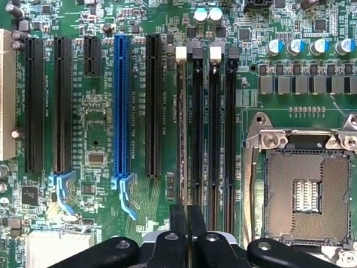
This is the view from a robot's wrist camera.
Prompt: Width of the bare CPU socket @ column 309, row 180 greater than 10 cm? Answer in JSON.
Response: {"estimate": false}

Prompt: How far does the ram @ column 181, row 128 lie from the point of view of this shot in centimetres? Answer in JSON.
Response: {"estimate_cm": 18.9}

